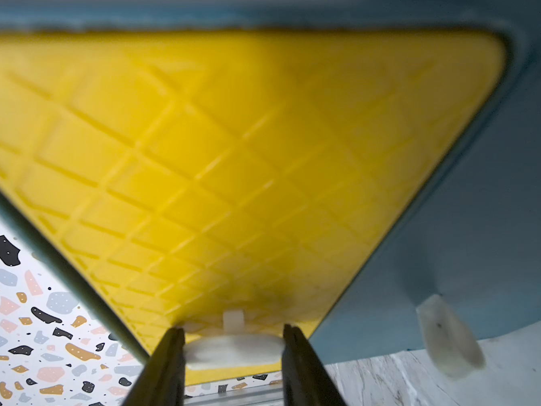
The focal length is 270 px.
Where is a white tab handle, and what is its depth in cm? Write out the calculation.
Position in the image: (234, 351)
Edge pixels: (191, 341), (277, 336)
Apparent size = sqrt((277 - 191)**2 + (341 - 336)**2) = 86 px
Actual size ~ 2.8 cm
Distance = focal length * actual size / apparent size = 270 * 2.8 / 86 = 8.8 cm
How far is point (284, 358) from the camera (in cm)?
9.0
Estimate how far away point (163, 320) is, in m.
0.088
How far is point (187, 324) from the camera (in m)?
0.091
